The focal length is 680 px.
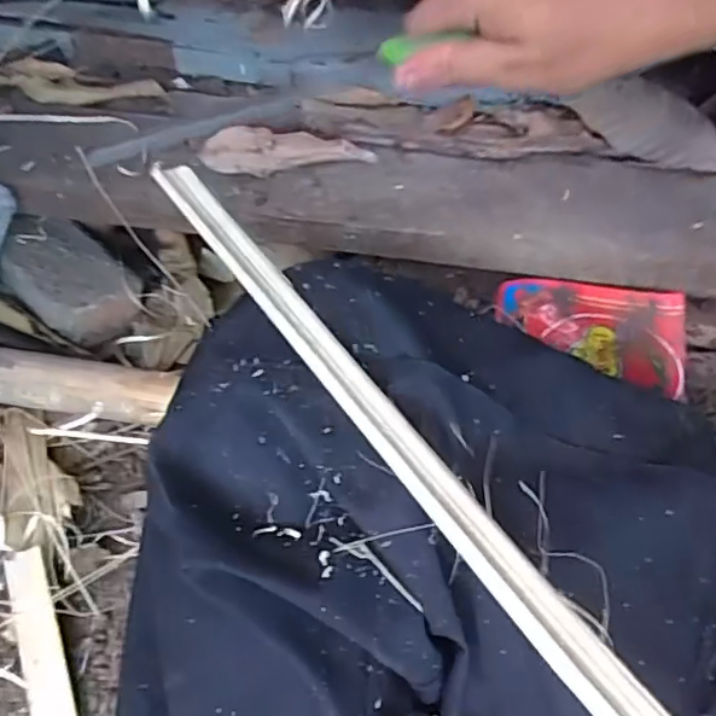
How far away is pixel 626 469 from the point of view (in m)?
0.33

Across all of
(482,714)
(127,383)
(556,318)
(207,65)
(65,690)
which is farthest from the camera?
(207,65)

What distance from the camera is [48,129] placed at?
62.1cm

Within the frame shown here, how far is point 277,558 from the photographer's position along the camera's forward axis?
299 mm

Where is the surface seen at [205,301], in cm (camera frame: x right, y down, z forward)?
(-13.8, -5.1, 61.8)

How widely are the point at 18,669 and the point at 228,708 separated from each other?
0.21 m

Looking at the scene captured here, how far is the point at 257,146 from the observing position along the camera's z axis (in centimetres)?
58.5

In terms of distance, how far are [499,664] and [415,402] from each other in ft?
0.46

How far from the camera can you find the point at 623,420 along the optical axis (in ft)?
1.15

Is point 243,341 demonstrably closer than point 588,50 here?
No

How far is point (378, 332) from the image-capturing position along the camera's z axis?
334 millimetres

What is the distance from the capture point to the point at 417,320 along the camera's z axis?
0.34 metres

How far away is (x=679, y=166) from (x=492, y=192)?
0.16 metres

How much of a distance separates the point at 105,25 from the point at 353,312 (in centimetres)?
50.9

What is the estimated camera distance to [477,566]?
9.82 inches

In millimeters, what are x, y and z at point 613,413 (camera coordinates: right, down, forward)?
(134, 29, 352)

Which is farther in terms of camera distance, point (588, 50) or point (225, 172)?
point (225, 172)

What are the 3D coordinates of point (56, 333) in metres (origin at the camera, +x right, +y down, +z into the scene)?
(-0.259, -0.020, 0.583)

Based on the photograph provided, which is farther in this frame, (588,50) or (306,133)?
(306,133)

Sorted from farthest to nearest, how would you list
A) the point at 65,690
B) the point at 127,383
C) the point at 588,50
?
the point at 127,383
the point at 65,690
the point at 588,50

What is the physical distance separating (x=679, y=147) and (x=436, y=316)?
35.9cm

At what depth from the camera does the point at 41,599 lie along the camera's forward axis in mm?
448

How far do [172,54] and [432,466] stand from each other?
1.834 ft
